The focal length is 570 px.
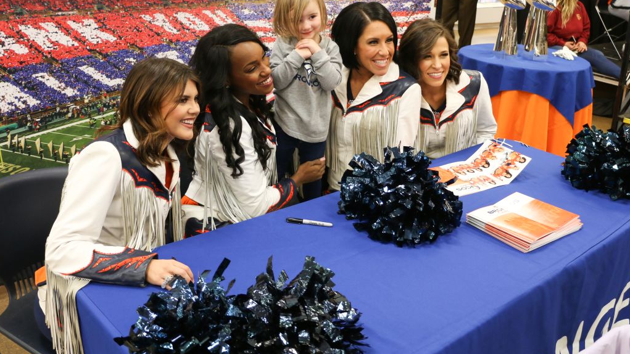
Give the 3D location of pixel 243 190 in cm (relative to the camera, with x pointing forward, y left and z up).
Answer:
(194, 24, -5)

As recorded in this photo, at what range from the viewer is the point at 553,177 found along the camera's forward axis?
2.09 m

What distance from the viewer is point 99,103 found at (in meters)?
3.17

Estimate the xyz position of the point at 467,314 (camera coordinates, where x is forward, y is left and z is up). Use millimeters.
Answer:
(1320, -353, -320)

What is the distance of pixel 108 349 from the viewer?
128cm

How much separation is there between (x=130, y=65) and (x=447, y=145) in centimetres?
184

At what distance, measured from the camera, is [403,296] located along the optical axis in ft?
4.54

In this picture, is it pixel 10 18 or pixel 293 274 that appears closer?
pixel 293 274

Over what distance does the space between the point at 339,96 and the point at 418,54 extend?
37 centimetres

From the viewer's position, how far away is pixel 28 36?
2.81 metres

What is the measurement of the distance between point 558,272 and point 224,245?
0.91m

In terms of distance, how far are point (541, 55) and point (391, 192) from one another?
2.57 m

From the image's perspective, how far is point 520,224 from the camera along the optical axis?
1675 mm

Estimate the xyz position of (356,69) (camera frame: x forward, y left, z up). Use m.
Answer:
(2.43, -0.18, 0.46)

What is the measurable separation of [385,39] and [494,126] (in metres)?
0.67

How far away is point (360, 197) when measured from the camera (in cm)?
172

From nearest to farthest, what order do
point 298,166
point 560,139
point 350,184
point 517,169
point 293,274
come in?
point 293,274, point 350,184, point 517,169, point 298,166, point 560,139

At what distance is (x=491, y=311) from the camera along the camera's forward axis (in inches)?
52.7

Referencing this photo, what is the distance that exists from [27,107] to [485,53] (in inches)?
109

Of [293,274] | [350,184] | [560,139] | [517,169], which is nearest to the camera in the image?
[293,274]

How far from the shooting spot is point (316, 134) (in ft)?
7.68

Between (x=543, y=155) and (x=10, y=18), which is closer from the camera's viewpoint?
(x=543, y=155)

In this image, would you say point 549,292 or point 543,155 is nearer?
point 549,292
